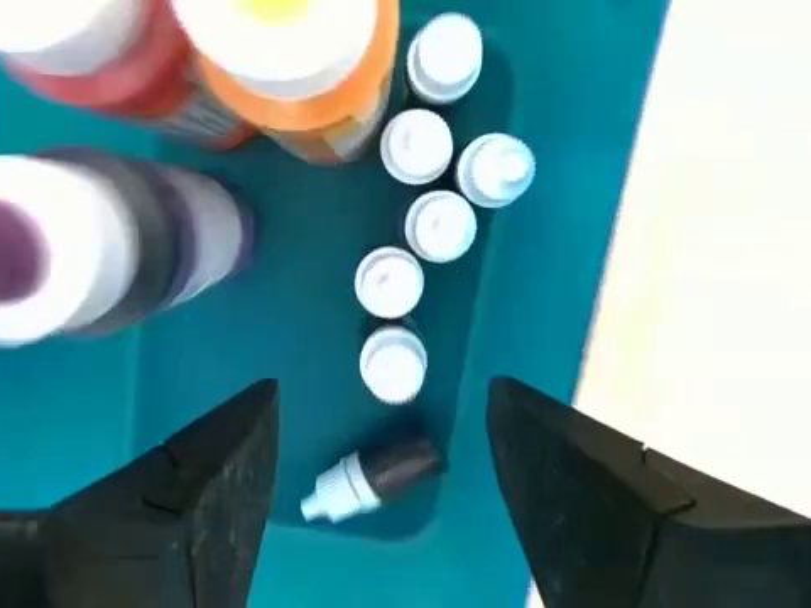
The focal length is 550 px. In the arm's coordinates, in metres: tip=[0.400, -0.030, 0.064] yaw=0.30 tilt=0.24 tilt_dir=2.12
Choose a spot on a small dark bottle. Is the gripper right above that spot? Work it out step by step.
Small dark bottle: pixel (370, 478)
Spot straight below the gripper: (386, 364)
Offset right in the picture ≈ -0.004 m
Offset up in the picture ≈ -0.041 m
Picture right, in the arm's axes = (cos(yaw), sin(yaw)) = (cos(0.30), sin(0.30)) = (0.955, 0.296)
Picture up, in the arm's axes = (-sin(yaw), cos(yaw)) = (-0.296, 0.955)
Move = offset right × picture right + offset up × picture up = -0.004 × (0.955, 0.296) + (-0.041) × (-0.296, 0.955) = (0.008, -0.040) m
Goal = tip + move = (0.400, -0.030) + (0.008, -0.040) = (0.408, -0.070) m
Distance to move = √(0.008² + (-0.040)²) = 0.041 m
Lined up (within 0.02 m)? 0.041 ≥ 0.02, so no
